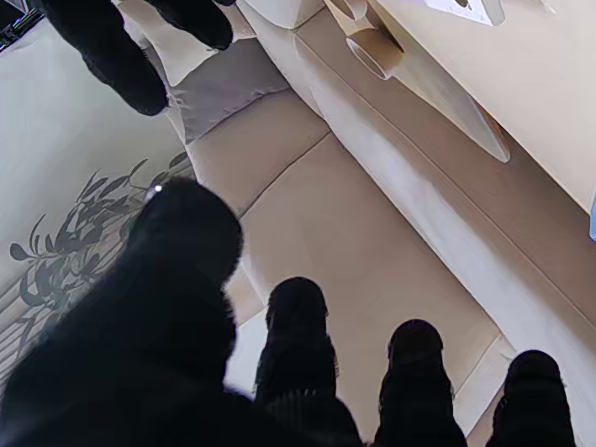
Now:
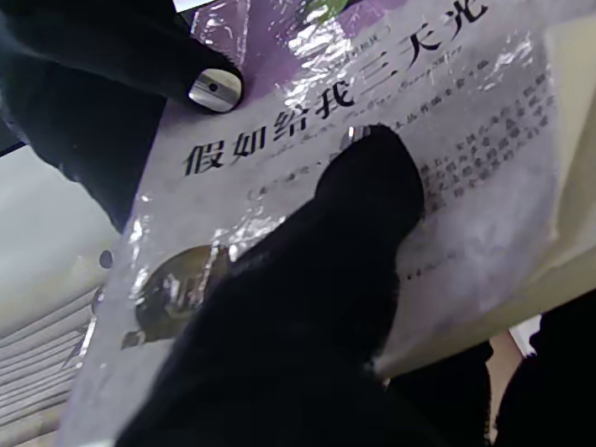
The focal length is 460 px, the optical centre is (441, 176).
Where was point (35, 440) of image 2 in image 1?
hidden
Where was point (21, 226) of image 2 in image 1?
out of view
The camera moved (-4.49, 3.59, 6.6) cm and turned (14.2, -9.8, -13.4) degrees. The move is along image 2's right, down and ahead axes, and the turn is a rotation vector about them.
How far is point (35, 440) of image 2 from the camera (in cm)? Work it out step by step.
In image 1: hidden, so can't triangulate
Depth ≈ 54.6 cm
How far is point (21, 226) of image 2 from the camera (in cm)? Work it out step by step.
In image 1: out of view, so can't triangulate
Depth ≈ 77.4 cm
